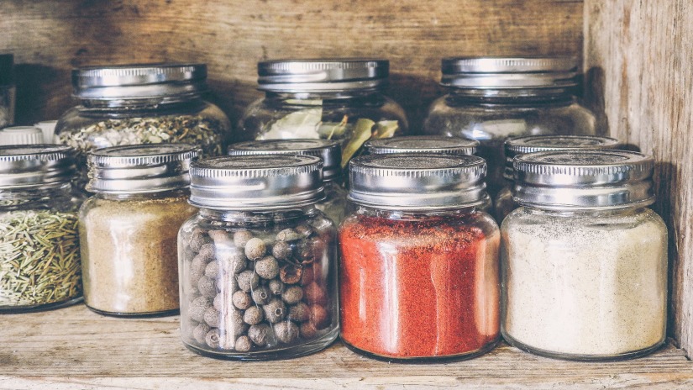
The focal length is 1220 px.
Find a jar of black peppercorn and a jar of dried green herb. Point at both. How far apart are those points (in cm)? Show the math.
Jar of black peppercorn: pixel (257, 259), depth ≈ 42.8 cm
Jar of dried green herb: pixel (141, 109), depth ≈ 52.7 cm
Offset in the image plane ≈ 8.2 cm
Depth offset = 52.7 − 42.8 = 9.9 cm
Distance = √(offset in the image plane² + depth offset²) = √(8.2² + 9.9²) = 12.9 cm
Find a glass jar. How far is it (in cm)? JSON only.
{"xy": [584, 256], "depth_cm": 41.9}
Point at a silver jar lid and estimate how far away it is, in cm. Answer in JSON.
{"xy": [417, 181], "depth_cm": 42.1}
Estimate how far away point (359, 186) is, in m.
0.43
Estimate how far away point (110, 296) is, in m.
0.48
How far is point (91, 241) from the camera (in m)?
0.49
